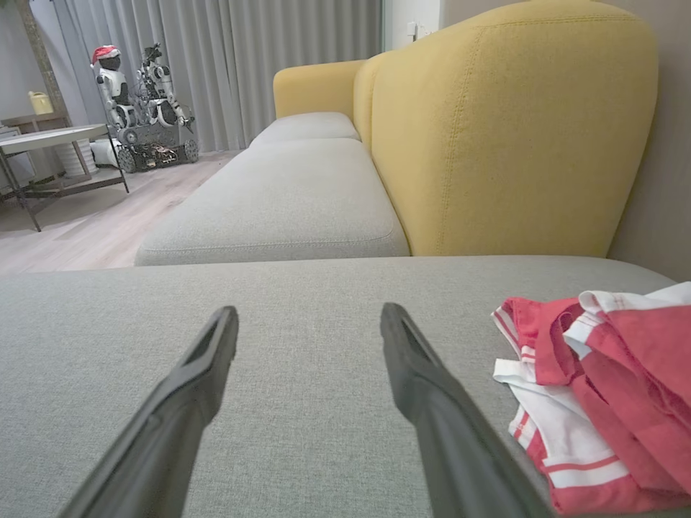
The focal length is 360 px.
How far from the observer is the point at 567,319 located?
26.9 centimetres

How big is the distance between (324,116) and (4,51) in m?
2.547

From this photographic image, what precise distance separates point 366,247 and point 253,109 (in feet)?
11.083

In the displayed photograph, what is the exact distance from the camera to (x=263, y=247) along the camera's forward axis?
65.8 cm

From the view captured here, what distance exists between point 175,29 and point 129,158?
4.245 ft

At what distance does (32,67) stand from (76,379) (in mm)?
3779

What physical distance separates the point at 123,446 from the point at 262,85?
3899mm

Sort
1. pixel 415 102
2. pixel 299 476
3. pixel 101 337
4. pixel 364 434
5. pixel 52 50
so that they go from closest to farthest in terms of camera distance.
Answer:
pixel 299 476, pixel 364 434, pixel 101 337, pixel 415 102, pixel 52 50

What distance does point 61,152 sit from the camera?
2764 mm

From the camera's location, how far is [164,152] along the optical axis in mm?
3058

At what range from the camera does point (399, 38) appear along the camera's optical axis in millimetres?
2470

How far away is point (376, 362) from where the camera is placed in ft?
0.991

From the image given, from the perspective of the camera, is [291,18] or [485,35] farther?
[291,18]

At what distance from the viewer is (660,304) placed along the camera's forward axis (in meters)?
0.241

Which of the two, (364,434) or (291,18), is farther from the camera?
(291,18)

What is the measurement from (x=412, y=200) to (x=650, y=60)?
37.0cm

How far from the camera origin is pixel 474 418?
71 mm

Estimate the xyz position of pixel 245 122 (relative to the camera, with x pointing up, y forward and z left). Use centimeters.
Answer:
(137.4, 359.8, 100.8)

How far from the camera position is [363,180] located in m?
0.957

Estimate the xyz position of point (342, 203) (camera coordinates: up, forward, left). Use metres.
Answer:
(0.115, 0.767, 0.008)

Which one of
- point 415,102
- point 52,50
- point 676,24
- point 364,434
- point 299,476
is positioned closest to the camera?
point 299,476

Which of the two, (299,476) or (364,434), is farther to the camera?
(364,434)

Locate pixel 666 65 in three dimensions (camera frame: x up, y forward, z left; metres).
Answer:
(0.263, 0.529, -0.436)
